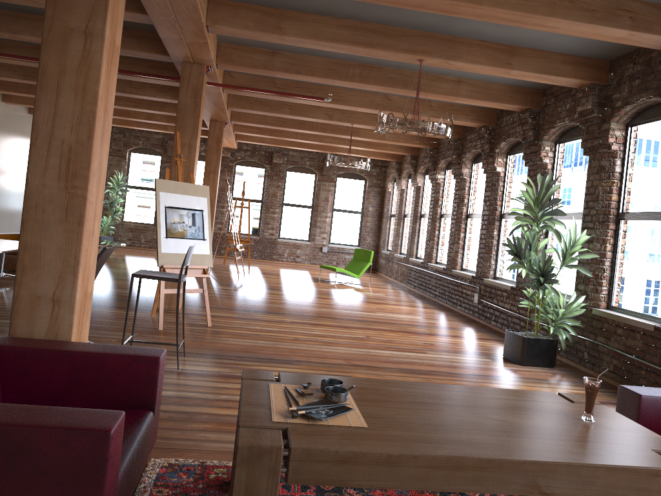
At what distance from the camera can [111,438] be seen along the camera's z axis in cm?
171

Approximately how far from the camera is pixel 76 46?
8.99 feet

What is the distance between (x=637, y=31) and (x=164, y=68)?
629 centimetres

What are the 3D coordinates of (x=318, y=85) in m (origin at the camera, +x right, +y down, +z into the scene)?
(-0.18, -2.09, 8.78)

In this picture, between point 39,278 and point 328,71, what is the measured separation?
528 centimetres

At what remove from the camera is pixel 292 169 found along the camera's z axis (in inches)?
656

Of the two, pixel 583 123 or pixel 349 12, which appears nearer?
pixel 349 12

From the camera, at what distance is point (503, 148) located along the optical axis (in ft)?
29.4

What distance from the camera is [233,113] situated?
37.8 ft

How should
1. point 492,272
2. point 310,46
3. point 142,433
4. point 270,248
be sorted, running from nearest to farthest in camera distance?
point 142,433, point 310,46, point 492,272, point 270,248

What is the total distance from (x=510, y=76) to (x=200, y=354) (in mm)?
4402

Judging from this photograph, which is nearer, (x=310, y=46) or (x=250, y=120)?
(x=310, y=46)

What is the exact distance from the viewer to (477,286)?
9234 mm

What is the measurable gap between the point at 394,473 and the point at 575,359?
518cm

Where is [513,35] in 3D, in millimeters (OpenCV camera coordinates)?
(1862, -1895, 5817)

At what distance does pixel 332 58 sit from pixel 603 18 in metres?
3.48

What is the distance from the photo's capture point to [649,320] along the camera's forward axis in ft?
18.0

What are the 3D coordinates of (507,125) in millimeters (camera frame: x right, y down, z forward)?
(2708, -1466, 8739)

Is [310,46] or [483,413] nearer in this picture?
[483,413]

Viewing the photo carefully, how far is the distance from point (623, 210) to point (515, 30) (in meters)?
2.24

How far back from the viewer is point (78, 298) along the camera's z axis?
2.78 m

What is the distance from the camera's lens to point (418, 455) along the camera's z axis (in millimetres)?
1898

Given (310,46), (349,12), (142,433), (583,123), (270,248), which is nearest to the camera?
(142,433)
